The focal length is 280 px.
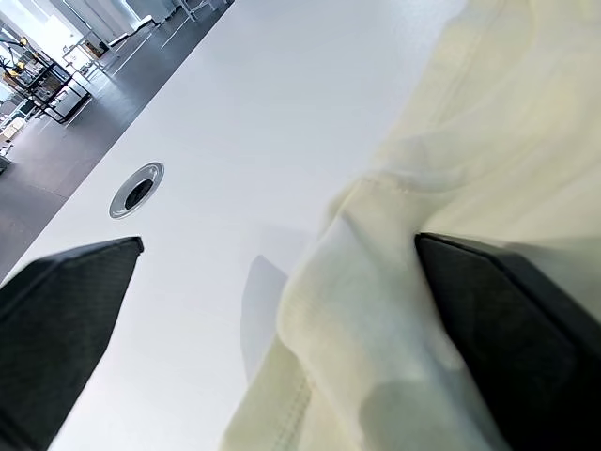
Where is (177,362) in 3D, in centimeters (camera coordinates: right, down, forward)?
(-5.5, 5.5, 12.8)

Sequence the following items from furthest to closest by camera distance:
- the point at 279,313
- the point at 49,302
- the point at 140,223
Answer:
the point at 140,223 → the point at 279,313 → the point at 49,302

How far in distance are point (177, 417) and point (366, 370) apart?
8.7 cm

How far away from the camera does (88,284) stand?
0.229 ft

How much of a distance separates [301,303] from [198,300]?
0.081m

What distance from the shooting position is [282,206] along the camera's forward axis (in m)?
0.150

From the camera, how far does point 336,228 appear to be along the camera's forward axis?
0.091 metres

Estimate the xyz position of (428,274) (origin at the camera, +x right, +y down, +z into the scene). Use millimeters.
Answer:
(37, 10, 83)

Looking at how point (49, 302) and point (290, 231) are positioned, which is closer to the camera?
point (49, 302)

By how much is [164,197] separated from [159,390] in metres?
0.148

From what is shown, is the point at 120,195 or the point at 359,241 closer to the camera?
the point at 359,241

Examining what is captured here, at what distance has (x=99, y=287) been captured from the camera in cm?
7.4

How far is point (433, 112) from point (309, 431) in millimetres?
133

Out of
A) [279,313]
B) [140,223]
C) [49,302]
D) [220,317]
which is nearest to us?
[49,302]

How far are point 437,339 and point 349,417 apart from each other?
3.0 cm

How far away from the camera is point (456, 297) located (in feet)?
0.237

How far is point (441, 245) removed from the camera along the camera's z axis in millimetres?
78

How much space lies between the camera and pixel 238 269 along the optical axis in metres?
0.141

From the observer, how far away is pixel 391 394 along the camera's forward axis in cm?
6.6

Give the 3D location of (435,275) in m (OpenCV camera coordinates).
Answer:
(0.038, 0.010, 0.080)

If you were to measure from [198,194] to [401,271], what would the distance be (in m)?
0.160

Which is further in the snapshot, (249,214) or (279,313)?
(249,214)

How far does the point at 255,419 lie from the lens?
8.0cm
